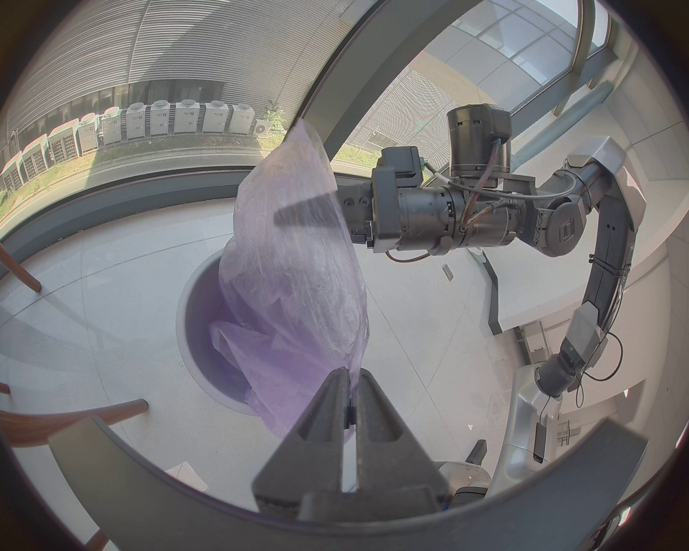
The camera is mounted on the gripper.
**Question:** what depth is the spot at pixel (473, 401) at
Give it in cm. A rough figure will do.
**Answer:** 77 centimeters.

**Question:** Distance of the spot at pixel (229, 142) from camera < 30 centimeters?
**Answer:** No.

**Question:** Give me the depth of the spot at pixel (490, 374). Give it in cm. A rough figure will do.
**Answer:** 102 centimeters.

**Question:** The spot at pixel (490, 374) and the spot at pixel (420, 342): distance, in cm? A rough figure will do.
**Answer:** 89 centimeters.

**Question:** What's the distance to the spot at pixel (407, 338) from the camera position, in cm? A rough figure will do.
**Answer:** 69 centimeters.

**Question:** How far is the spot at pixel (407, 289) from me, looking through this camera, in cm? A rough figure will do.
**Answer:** 82 centimeters.

